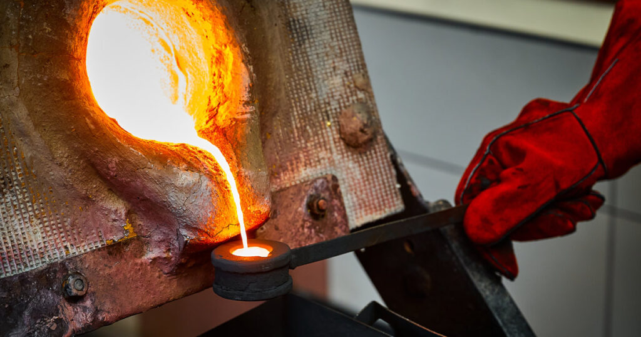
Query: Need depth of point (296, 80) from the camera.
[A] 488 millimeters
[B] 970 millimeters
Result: B
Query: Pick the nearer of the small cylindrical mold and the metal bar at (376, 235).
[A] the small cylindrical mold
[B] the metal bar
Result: A
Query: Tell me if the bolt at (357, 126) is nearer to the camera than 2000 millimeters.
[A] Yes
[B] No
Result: A
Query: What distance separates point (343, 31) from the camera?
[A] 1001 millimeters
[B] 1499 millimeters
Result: A
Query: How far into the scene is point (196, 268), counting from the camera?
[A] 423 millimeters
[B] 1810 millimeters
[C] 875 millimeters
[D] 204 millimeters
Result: C
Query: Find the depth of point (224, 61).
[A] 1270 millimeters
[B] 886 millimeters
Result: B
